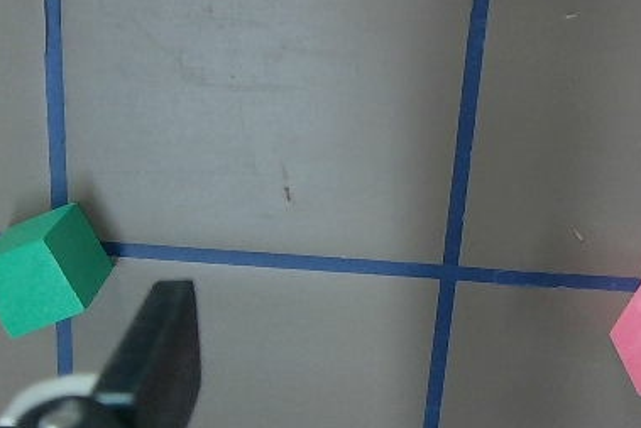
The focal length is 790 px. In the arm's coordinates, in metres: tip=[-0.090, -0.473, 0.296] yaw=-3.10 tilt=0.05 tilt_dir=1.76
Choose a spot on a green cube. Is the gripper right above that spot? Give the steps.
Green cube: at (38, 276)
Going straight down, the gripper lands at: (404, 34)
Offset right in the image ≈ -0.204 m
Offset up in the image ≈ -0.123 m
Image right, in the arm's axes = (cos(yaw), sin(yaw)) = (cos(-3.10), sin(-3.10)) = (-0.999, -0.042)
Image up, in the arm's axes = (-sin(yaw), cos(yaw)) = (0.042, -0.999)
Move = offset right × image right + offset up × image up = -0.204 × (-0.999, -0.042) + (-0.123) × (0.042, -0.999) = (0.199, 0.131) m
New position = tip + move = (-0.090, -0.473) + (0.199, 0.131) = (0.109, -0.342) m
Length of the move = √(0.199² + 0.131²) = 0.238 m
Lined up (within 0.02 m)? 0.238 ≥ 0.02, so no
